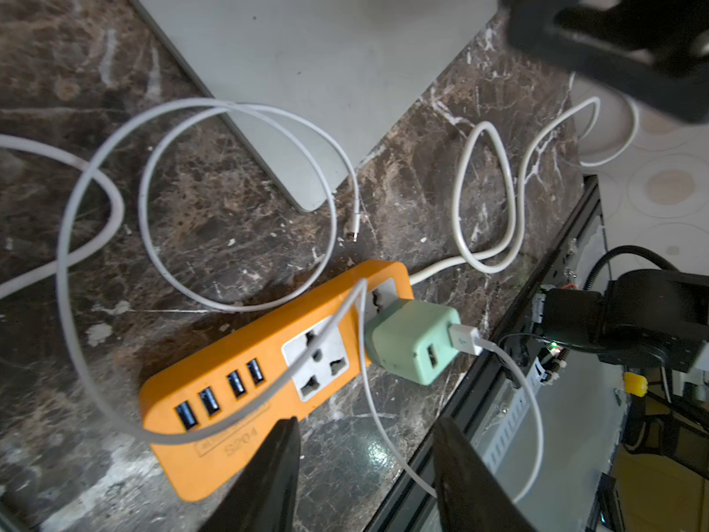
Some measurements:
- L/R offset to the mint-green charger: Right by 2.4 cm.
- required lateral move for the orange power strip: Left.
